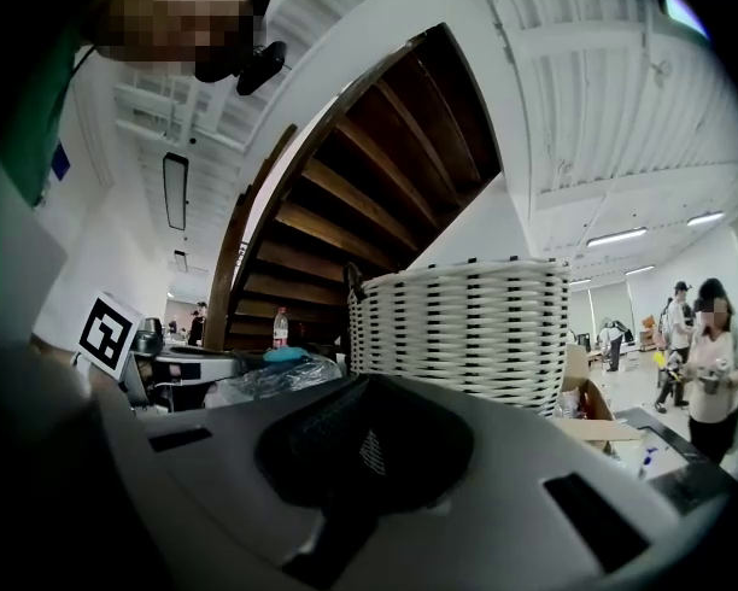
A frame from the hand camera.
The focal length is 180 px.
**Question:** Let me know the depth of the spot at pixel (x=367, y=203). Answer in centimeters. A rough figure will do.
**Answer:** 112 centimeters, roughly.

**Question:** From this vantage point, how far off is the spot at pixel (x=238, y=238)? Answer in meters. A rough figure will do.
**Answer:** The camera is 1.30 meters from the spot at pixel (x=238, y=238).

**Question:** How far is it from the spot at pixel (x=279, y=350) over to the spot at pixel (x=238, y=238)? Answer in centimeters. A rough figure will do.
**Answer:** About 116 centimeters apart.

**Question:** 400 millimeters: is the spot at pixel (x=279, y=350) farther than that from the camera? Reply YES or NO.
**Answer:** YES

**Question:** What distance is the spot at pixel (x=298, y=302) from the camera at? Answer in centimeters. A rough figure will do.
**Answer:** 156 centimeters, roughly.

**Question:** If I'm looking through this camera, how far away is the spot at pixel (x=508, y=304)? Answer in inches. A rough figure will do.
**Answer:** About 5 inches.

